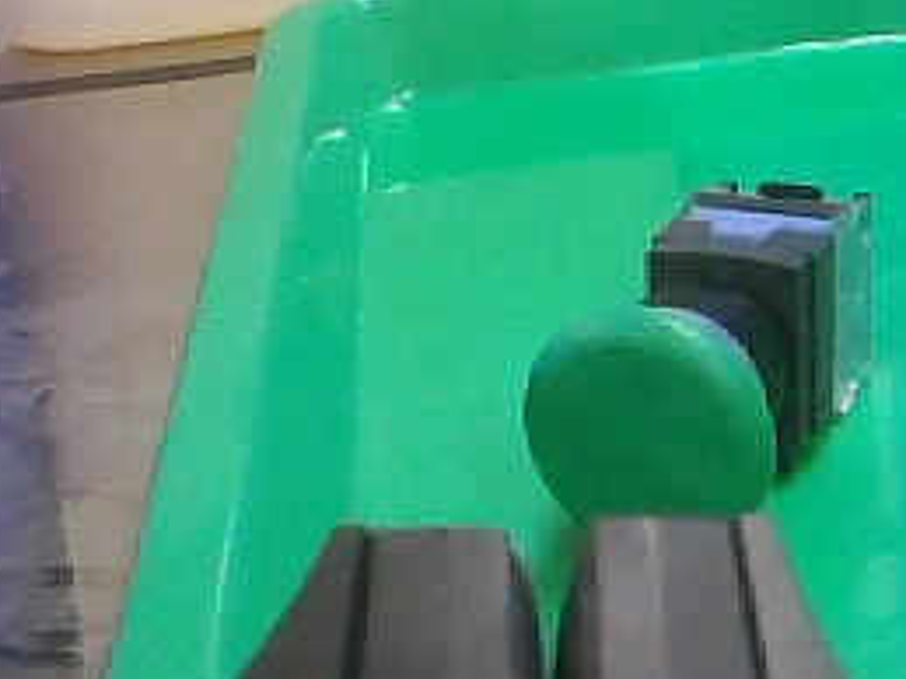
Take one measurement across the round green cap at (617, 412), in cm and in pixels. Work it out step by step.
Physical size ~ 3.7 cm
Edges: (525, 416), (763, 406)
Size in pixels = sqrt((763 - 525)**2 + (416 - 406)**2) = 238 px
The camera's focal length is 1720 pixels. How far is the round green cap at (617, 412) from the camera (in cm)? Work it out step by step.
Depth = focal length * physical size / size in pixels = 1720 * 3.7 / 238 = 26.7 cm
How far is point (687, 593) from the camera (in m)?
0.098
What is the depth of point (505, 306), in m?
0.352
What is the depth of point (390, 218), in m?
0.401
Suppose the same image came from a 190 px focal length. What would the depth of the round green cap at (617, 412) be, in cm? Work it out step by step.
Depth = focal length * physical size / size in pixels = 190 * 3.7 / 238 = 3.0 cm
